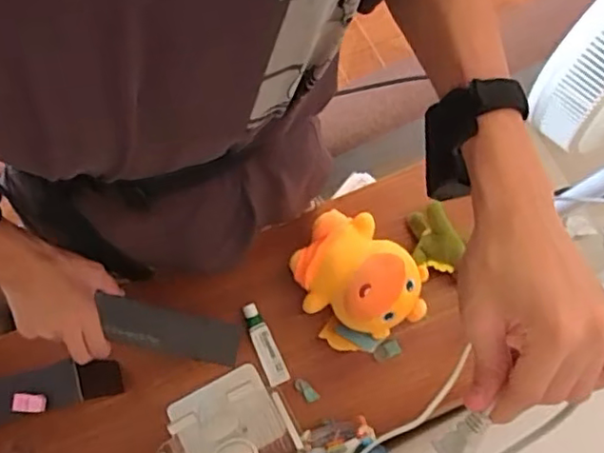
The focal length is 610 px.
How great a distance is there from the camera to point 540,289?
13.92 inches

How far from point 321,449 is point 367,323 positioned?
17.0 centimetres

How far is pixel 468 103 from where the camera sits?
0.411 m

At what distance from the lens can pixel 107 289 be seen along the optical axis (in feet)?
2.217

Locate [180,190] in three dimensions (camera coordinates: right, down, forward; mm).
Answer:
(-106, -31, 532)

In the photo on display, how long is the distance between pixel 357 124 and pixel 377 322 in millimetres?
559

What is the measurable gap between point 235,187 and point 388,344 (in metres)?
0.418

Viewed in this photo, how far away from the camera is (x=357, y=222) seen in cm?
84.0

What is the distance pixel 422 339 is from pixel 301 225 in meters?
0.253

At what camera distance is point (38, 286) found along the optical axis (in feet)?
1.968

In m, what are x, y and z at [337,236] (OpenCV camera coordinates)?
(0.047, 0.013, 0.825)

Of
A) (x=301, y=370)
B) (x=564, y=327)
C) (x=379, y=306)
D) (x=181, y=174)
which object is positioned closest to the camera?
(x=564, y=327)

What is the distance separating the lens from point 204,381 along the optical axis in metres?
0.848

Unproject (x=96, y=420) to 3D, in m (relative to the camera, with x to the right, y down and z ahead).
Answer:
(-0.285, 0.269, 0.838)

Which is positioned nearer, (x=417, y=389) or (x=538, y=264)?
(x=538, y=264)

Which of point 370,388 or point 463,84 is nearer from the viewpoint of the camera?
point 463,84

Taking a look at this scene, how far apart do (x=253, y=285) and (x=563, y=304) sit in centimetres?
58.2

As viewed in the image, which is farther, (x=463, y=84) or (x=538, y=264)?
(x=463, y=84)

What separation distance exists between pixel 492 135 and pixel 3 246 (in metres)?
0.458

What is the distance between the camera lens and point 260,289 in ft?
2.905

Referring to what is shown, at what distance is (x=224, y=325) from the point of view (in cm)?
77.8

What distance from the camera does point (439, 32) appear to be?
0.432 metres

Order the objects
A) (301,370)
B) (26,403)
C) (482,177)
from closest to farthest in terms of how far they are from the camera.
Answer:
(482,177) < (26,403) < (301,370)
